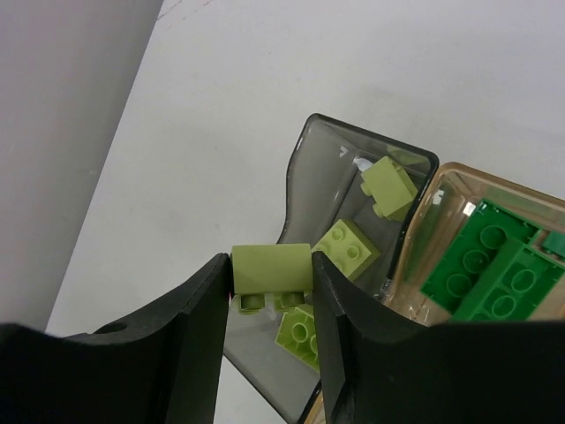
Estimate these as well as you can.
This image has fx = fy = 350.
Question: the depth at the surface at (141, 336)? Give it in cm. Digits only.
Answer: 6.2

Question: Tell me how far into the scene the surface at (246, 289) sits, measured from the camera. Give it in cm. Digits only.
Answer: 13.1

Question: How far is the surface at (499, 109) from where the picture was taken? Give it in cm. Digits only.
Answer: 20.0

Question: Tell me the distance from the viewpoint to the surface at (218, 122). Give it in cm. Digits only.
Answer: 34.5

Question: Distance from the surface at (218, 122) to the surface at (141, 336)? Give it in cm. Digits only.
Answer: 30.7

